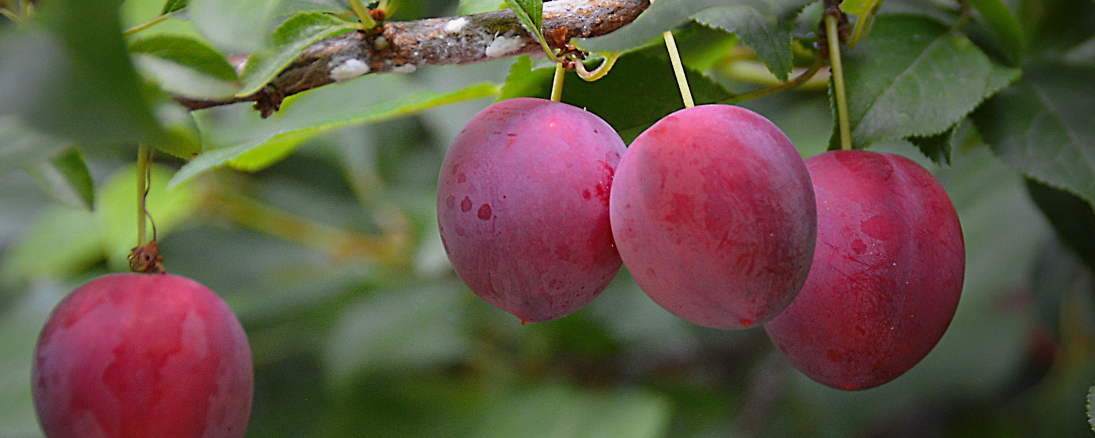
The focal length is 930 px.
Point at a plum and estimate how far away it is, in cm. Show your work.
Pixel: (873, 273)
Edge pixels: (844, 389), (901, 157)
Apparent size = sqrt((901 - 844)^2 + (389 - 157)^2) = 239 px
True size ≈ 3.7 cm
Depth = focal length * true size / apparent size = 930 * 3.7 / 239 = 14.4 cm
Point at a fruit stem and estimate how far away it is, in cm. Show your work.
Pixel: (838, 81)
Edge pixels: (829, 14), (847, 149)
Apparent size = sqrt((847 - 829)^2 + (149 - 14)^2) = 136 px
True size ≈ 2.4 cm
Depth = focal length * true size / apparent size = 930 * 2.4 / 136 = 16.4 cm
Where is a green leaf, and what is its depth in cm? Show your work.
Pixel: (313, 128)
Edge pixels: (173, 179), (497, 87)
Apparent size = sqrt((497 - 173)^2 + (179 - 87)^2) = 337 px
True size ≈ 6.7 cm
Depth = focal length * true size / apparent size = 930 * 6.7 / 337 = 18.5 cm
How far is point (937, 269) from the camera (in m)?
0.144
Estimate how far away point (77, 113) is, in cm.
9.8
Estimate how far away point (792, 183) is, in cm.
12.7
